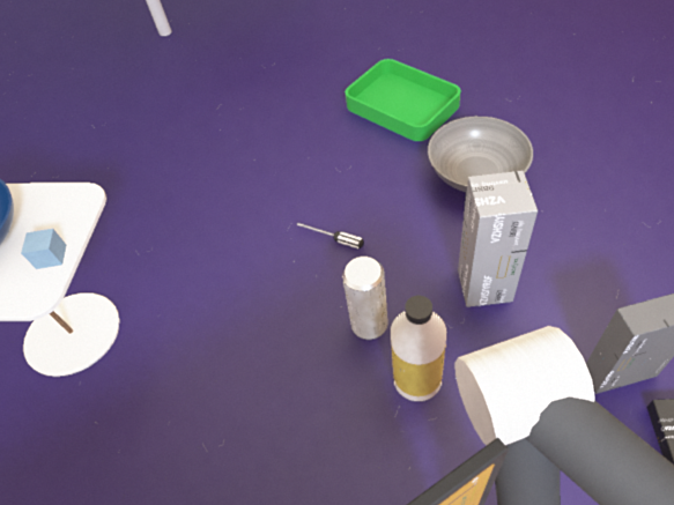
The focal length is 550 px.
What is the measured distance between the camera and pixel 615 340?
0.62m

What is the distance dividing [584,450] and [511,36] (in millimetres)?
1088

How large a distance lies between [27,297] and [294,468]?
365 mm

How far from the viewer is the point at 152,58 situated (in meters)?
1.28

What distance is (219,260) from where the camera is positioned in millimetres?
906

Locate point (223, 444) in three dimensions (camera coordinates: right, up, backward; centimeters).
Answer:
(-14.6, -25.0, -71.8)

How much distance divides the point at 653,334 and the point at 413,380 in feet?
0.91

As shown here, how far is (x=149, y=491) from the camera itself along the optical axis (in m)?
0.69

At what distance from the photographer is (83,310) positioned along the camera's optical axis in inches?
34.09

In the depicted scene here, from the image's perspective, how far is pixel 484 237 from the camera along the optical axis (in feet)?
2.21

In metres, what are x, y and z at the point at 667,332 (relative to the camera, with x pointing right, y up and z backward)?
(0.366, -0.088, -0.588)

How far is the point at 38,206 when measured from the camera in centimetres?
70.8

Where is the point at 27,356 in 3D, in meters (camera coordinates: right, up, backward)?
(-0.448, -0.152, -0.826)

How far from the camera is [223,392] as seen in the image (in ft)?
2.50

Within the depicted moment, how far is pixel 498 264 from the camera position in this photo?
719 millimetres
